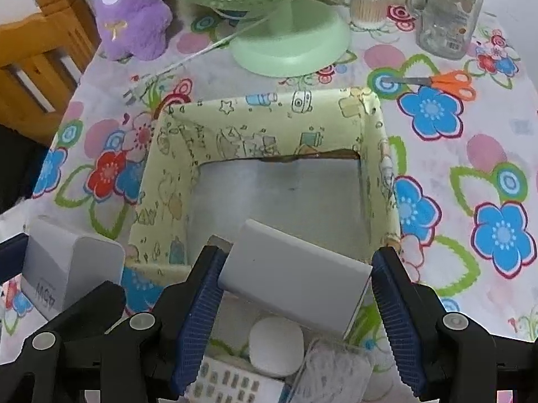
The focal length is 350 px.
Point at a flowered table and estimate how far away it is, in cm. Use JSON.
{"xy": [515, 176], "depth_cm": 34.1}
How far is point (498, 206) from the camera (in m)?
0.325
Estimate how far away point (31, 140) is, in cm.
76.5
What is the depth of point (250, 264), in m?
0.106
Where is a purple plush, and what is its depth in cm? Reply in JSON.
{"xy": [128, 3], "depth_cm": 41.3}
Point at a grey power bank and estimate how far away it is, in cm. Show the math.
Location: (296, 280)
Edge pixels: (280, 314), (308, 242)
Span in pixels = √((308 - 280)² + (314 - 242)²) = 77 px
Real span ≈ 2.4 cm
Depth = focal length · real span / span in pixels = 350 · 2.4 / 77 = 10.9 cm
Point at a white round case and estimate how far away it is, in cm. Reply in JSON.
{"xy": [276, 344], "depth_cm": 26.4}
